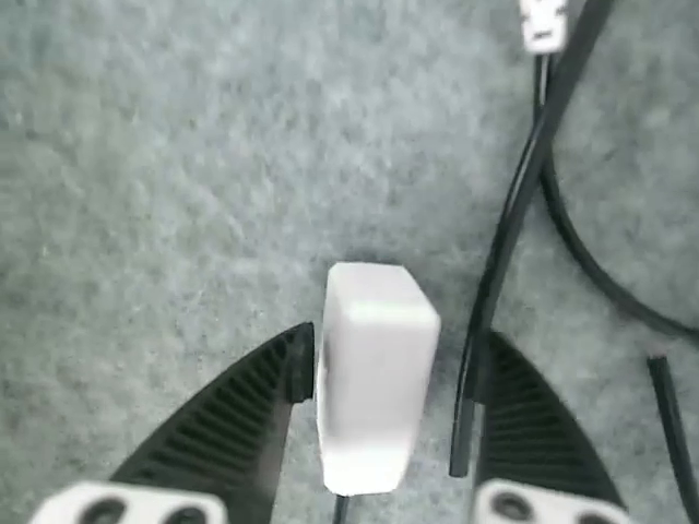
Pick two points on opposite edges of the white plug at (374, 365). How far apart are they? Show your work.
Actual span ~ 6.2 cm
Opposite edges: (356, 494), (389, 264)
Apparent span = sqrt((389 - 356)**2 + (494 - 264)**2) = 232 px
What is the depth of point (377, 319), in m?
0.110
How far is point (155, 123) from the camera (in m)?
0.127
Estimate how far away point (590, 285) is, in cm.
13.6
